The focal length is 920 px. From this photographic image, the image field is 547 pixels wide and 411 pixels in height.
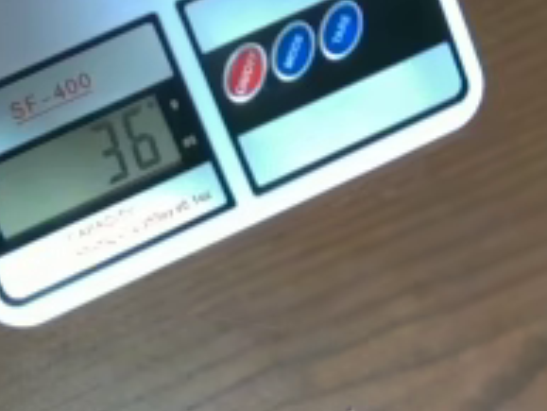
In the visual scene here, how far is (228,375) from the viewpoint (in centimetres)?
26.2

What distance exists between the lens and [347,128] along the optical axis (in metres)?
0.260

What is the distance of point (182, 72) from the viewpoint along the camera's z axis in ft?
0.804

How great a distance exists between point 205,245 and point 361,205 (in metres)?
0.052

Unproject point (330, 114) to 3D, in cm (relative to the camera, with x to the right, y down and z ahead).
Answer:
(1.4, -2.4, 25.9)

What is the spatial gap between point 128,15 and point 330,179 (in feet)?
0.230

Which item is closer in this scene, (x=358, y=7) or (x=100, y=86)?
(x=100, y=86)

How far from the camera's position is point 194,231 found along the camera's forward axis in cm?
24.8

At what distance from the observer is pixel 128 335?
25.6 cm

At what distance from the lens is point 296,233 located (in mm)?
270

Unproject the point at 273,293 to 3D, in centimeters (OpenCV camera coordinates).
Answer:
(-0.1, 2.5, 26.7)

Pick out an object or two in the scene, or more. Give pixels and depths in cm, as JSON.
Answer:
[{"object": "scale", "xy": [126, 83], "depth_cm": 24.0}]

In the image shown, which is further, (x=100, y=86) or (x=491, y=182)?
(x=491, y=182)

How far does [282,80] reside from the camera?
0.832 feet

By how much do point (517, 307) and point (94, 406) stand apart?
0.418 ft

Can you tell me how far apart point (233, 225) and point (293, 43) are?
51 mm

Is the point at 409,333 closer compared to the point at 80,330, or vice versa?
the point at 80,330

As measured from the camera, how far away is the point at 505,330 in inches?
11.20
